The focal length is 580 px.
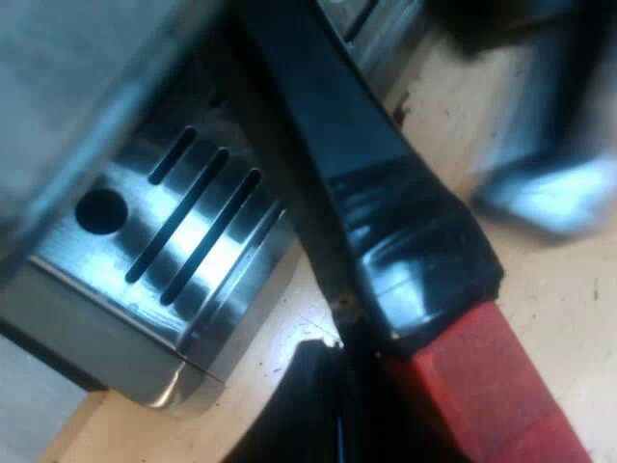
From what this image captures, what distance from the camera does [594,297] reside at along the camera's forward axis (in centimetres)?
32.8

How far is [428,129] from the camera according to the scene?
33.3cm

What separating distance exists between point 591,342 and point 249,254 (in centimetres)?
20.2

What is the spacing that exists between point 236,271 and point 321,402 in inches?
5.89

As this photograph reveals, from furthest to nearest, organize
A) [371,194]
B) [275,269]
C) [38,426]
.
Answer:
[275,269] → [38,426] → [371,194]

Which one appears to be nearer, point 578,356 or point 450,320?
point 450,320

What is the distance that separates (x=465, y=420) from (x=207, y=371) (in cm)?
15.1

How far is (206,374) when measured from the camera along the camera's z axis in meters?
0.23

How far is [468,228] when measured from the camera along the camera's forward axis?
4.09 inches

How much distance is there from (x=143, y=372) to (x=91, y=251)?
50mm

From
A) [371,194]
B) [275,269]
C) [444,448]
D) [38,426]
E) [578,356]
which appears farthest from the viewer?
[578,356]

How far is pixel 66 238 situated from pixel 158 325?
0.158 feet

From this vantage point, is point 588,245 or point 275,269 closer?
point 275,269

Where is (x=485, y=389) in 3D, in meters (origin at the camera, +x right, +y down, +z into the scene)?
(0.027, 0.023, 0.093)

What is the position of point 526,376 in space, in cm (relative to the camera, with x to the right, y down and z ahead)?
(3.4, 2.1, 9.4)

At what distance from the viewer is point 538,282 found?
12.74 inches

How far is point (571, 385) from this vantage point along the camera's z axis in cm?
31.4

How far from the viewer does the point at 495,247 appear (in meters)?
0.33

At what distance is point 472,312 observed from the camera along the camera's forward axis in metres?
0.10

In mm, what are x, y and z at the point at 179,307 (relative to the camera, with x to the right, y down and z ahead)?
(-53, 24, 226)

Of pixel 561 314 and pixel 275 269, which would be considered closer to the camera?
pixel 275 269

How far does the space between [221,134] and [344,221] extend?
156 millimetres

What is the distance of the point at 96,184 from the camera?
23.1 centimetres
